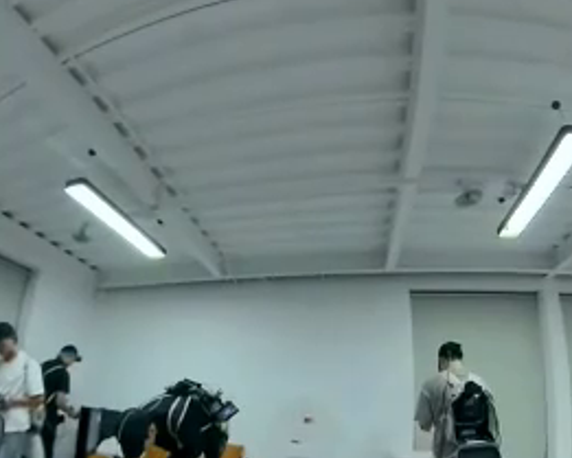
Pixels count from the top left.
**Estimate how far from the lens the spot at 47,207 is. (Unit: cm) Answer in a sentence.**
The spot at 47,207 sits 282.3 cm from the camera.

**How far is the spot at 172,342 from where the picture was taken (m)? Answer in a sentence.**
The camera is separated from the spot at 172,342 by 3.499 m.

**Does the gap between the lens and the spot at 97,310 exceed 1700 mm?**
Yes

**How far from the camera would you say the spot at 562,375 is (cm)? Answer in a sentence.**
The estimated depth of the spot at 562,375 from the camera is 262.1 cm.

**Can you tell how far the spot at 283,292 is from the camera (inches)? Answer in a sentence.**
The spot at 283,292 sits 141.6 in from the camera.

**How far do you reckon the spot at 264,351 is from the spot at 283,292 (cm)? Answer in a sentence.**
The vector from the spot at 264,351 to the spot at 283,292 has a length of 69.1 cm.

